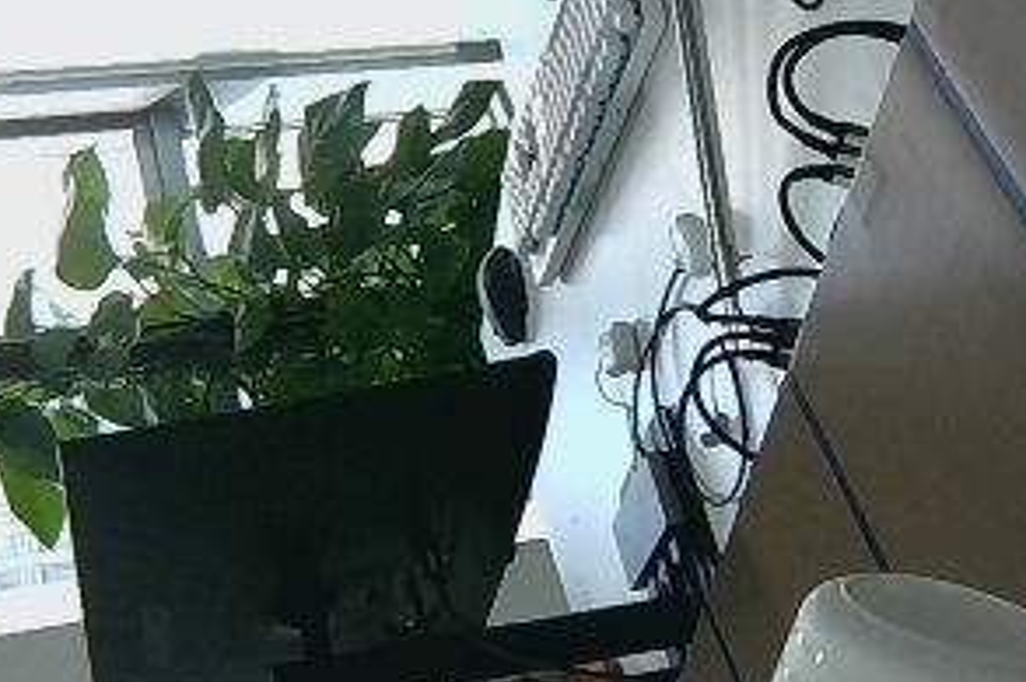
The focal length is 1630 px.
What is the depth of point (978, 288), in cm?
70.1
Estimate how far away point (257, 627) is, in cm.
121.5
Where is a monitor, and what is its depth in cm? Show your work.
Position in the image: (257, 547)
Opposite edges: (82, 599), (520, 518)
Span in the image = √((520 − 82)² + (599 − 518)²) = 445 px
Real span ≈ 30.7 cm
Depth = focal length × real span / span in the image = 1630 × 30.7 / 445 = 112.5 cm
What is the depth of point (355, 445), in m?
1.08
